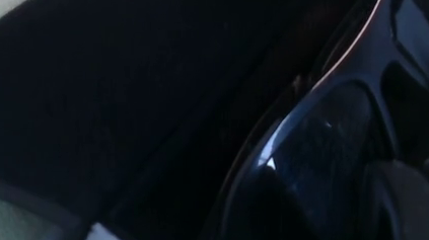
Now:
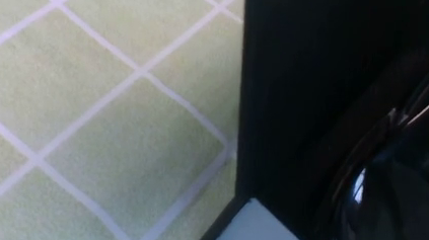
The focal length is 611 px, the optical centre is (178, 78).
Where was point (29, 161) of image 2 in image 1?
out of view
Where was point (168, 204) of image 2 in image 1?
out of view
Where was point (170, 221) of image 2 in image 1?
out of view
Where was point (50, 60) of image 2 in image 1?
out of view
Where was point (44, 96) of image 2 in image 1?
out of view
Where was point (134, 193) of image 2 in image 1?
out of view
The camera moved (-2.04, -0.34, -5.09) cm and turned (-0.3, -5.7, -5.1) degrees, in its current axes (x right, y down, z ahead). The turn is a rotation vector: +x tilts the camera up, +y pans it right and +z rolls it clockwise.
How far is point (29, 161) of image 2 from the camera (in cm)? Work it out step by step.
In image 1: out of view, so can't triangulate
Depth by eye ~ 17.7 cm
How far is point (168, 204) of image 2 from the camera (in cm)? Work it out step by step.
In image 1: out of view, so can't triangulate
Depth by eye ~ 18.0 cm
